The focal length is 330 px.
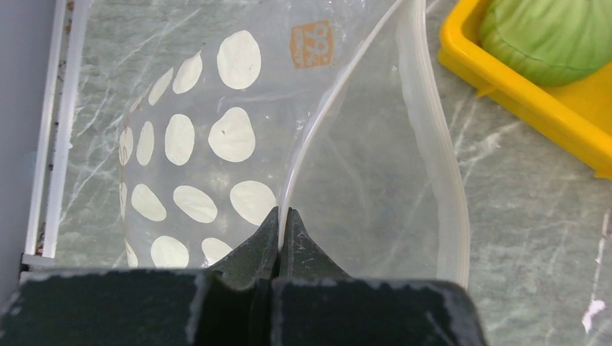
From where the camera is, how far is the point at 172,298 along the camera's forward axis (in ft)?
0.105

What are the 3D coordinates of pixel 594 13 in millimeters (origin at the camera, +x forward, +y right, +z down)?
(214, 186, -103)

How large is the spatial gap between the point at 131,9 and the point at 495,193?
0.379 m

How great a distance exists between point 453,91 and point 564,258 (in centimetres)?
18.3

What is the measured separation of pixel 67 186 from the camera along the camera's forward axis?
1.004 ft

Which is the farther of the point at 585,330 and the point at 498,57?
the point at 585,330

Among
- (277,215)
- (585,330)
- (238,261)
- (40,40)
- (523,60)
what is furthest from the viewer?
(40,40)

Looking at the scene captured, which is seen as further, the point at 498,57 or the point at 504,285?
the point at 504,285

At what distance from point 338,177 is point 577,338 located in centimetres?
26.2

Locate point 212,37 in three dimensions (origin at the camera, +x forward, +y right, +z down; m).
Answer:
(0.302, -0.087, -0.126)

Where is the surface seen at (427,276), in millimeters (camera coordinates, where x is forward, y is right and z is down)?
(299, 112, 96)

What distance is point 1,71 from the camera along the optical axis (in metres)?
0.294

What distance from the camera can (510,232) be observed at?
0.298 meters

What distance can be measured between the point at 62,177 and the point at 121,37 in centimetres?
14.7

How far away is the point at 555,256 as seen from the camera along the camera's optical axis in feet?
0.975

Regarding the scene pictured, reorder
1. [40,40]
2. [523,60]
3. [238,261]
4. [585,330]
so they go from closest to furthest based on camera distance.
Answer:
[238,261] < [523,60] < [585,330] < [40,40]

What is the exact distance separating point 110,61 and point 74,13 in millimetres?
67

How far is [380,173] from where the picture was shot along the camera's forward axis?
300mm

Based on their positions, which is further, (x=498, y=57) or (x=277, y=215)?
(x=498, y=57)

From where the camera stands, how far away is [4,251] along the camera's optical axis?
319 millimetres

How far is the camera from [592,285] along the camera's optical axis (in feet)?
0.973

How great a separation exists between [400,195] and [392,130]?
60mm

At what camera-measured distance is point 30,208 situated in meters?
0.331
